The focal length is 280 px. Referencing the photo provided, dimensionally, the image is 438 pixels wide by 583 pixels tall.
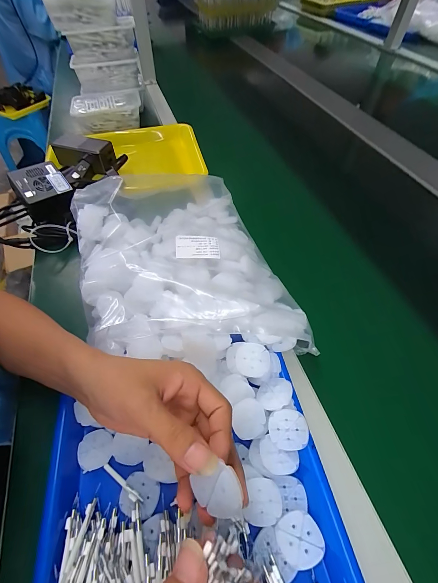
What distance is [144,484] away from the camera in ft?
0.847

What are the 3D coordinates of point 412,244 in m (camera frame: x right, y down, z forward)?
(1.070, -0.258, 1.650)

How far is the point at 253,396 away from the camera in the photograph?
0.280 metres

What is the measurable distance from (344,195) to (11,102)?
6.010ft

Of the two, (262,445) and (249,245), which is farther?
(249,245)

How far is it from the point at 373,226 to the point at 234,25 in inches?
47.38

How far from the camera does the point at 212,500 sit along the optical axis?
178 millimetres

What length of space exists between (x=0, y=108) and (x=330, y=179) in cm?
178.1

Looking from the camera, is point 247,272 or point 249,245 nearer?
point 247,272

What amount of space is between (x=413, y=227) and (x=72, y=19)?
169.7 centimetres

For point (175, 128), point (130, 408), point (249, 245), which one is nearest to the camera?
point (130, 408)

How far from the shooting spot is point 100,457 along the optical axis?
268mm

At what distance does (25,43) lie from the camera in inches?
56.18

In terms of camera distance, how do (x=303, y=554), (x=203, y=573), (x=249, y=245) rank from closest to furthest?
(x=203, y=573)
(x=303, y=554)
(x=249, y=245)

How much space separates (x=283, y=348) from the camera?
32.1 centimetres

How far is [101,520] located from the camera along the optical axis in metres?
0.234

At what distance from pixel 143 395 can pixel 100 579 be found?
15.0 centimetres

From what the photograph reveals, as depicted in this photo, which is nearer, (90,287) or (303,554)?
(303,554)

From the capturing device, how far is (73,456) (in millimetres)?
279

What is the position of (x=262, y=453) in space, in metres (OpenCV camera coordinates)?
(0.040, 0.157, 0.268)

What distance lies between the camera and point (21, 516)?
0.898 feet

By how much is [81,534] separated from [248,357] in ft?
0.706

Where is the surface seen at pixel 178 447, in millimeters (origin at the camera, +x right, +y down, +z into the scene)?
(-27, 102, 177)
